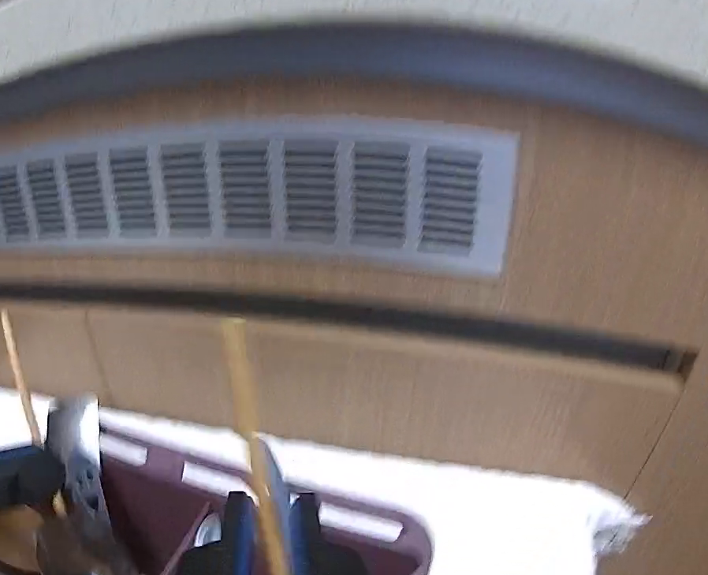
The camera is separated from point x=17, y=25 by 8.2 in.
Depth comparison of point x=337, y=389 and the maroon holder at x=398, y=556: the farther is point x=337, y=389.
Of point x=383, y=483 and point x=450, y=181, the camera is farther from point x=383, y=483.
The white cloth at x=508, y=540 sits 10.7 in from the camera.
